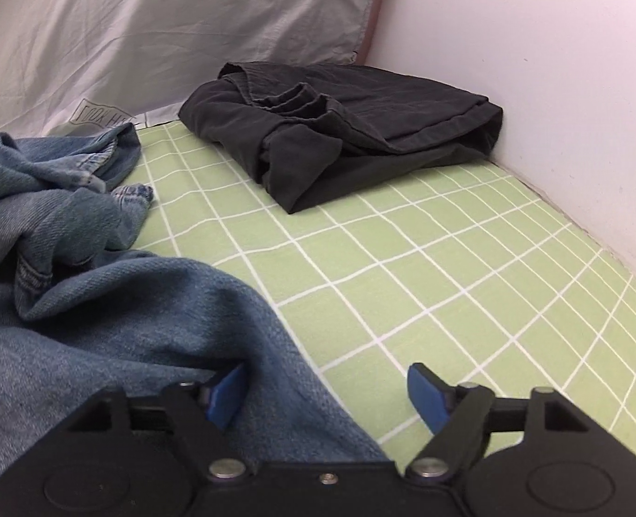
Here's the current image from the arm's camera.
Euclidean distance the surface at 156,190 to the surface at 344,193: 16.1 cm
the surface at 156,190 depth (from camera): 27.3 cm
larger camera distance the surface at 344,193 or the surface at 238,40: the surface at 238,40
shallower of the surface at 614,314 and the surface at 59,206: the surface at 59,206
